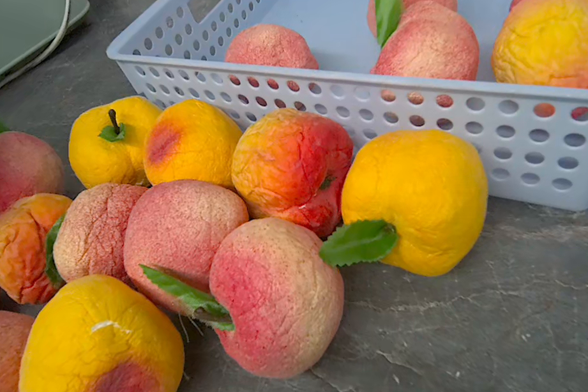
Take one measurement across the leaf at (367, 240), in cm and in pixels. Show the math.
Actual size ≈ 3.9 cm
Opposite edges: (321, 248), (398, 236)
Size in the image = √((398 - 321)² + (248 - 236)²) = 78 px
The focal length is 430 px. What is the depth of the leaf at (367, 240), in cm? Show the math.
Depth = focal length × actual size / size in the image = 430 × 3.9 / 78 = 21.5 cm
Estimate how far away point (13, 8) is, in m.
0.506
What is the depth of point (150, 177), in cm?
27.3
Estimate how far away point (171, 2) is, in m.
0.363
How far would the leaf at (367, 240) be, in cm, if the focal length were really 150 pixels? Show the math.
Depth = focal length × actual size / size in the image = 150 × 3.9 / 78 = 7.5 cm
